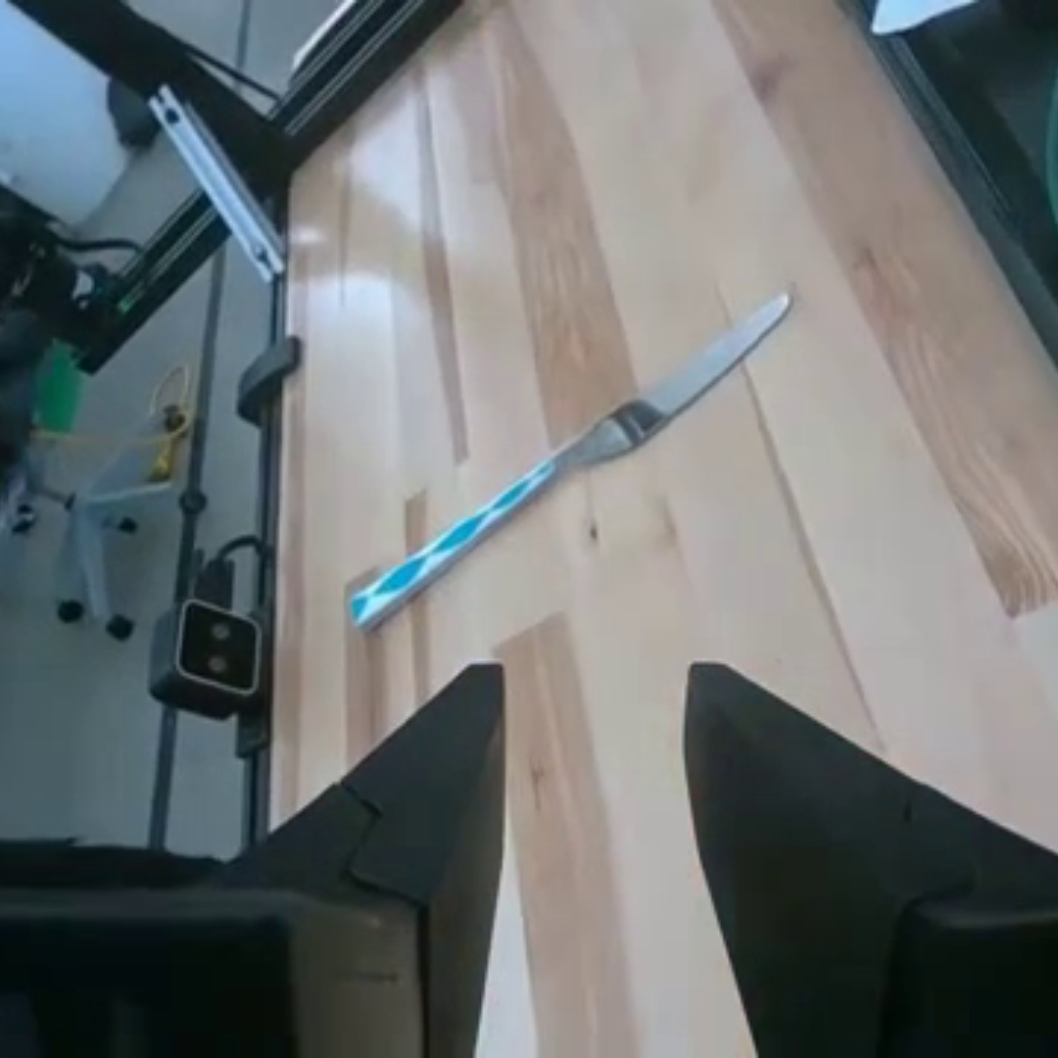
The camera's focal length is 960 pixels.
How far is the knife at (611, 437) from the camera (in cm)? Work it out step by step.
Actual size ≈ 21.9 cm
Edge pixels: (354, 616), (774, 325)
Size in the image = sqrt((774 - 354)^2 + (616 - 325)^2) = 511 px
Depth = focal length * actual size / size in the image = 960 * 21.9 / 511 = 41.1 cm
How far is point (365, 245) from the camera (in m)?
0.599
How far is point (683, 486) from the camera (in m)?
0.346
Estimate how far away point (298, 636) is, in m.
0.478
